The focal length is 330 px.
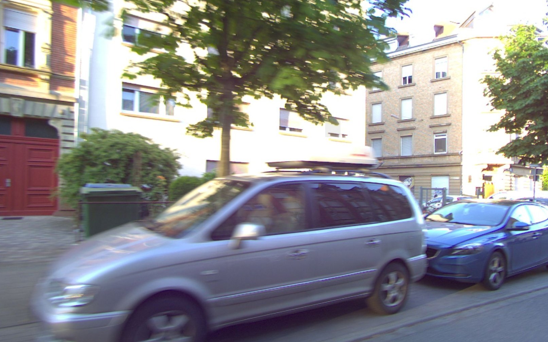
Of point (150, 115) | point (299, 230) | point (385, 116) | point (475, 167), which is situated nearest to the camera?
point (299, 230)

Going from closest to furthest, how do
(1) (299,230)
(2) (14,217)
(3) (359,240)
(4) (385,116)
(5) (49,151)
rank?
1. (1) (299,230)
2. (3) (359,240)
3. (2) (14,217)
4. (5) (49,151)
5. (4) (385,116)

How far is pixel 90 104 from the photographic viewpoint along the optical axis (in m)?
13.1

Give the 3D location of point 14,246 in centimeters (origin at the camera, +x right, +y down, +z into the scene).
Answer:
(-573, 160, 719)

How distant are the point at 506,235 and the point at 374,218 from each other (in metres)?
3.19

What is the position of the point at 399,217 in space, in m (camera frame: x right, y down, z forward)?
(1.64, 0.59, 4.36)

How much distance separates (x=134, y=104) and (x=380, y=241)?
1283cm

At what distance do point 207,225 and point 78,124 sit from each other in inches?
486

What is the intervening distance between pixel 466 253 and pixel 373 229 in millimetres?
2240

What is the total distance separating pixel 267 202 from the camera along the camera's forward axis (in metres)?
4.59

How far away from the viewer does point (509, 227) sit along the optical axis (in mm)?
5747

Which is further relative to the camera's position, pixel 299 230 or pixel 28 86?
pixel 28 86

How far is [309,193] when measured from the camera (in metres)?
3.73

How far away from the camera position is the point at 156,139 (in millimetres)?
14394

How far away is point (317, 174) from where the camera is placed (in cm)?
400

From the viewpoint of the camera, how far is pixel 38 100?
12.2 metres

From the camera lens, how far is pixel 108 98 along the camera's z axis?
44.2ft

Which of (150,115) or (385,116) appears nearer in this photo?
(150,115)

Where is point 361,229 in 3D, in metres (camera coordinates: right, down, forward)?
(1.03, 0.66, 3.89)

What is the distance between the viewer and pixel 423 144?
107 feet

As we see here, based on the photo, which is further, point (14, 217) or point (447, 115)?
point (447, 115)

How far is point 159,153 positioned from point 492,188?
2969cm

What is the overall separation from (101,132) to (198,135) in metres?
5.26
